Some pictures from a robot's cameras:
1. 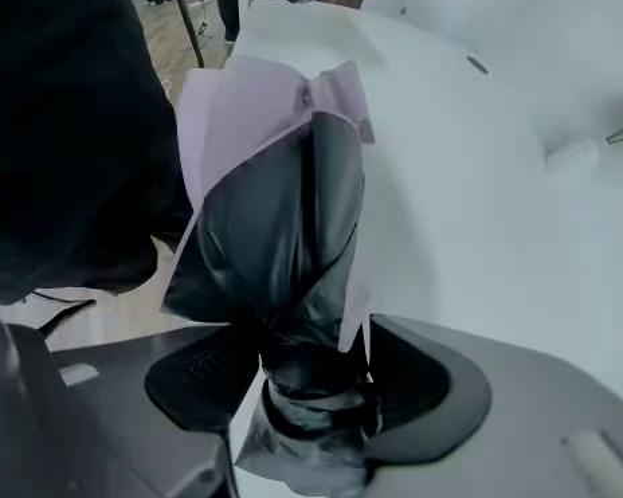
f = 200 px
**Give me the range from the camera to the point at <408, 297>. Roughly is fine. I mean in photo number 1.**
14 cm from the camera.

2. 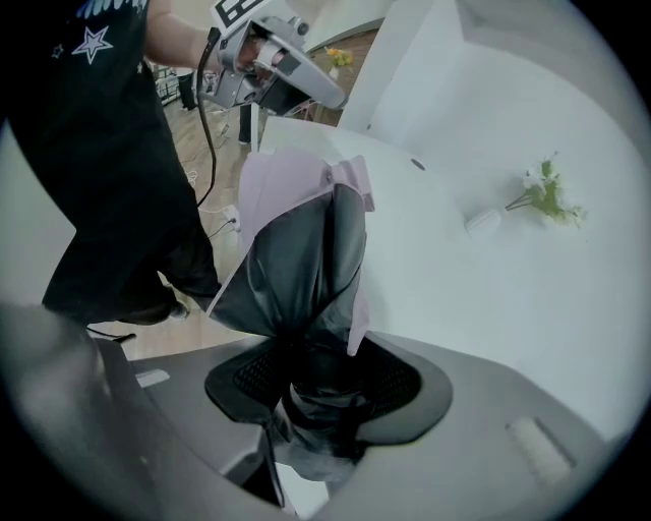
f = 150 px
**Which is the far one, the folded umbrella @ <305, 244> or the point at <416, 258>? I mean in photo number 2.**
The point at <416, 258>, it's more distant.

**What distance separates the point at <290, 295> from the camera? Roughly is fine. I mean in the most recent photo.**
The point at <290, 295> sits about 9 cm away.

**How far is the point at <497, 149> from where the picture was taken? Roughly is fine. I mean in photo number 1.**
Approximately 20 cm.

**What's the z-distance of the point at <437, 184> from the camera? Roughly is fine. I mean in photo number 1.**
Roughly 16 cm from the viewpoint.

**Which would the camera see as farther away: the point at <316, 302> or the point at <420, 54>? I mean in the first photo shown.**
The point at <420, 54>.

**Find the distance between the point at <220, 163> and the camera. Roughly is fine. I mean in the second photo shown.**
It's about 112 cm away.

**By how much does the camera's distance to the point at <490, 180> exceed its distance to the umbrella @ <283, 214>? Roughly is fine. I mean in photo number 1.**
That's about 10 cm.

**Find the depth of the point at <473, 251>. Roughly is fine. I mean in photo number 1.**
The camera is 16 cm from the point at <473, 251>.

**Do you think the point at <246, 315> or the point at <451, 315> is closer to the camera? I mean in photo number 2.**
Should be the point at <246, 315>.

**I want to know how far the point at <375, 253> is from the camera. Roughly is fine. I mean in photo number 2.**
Its depth is about 21 cm.

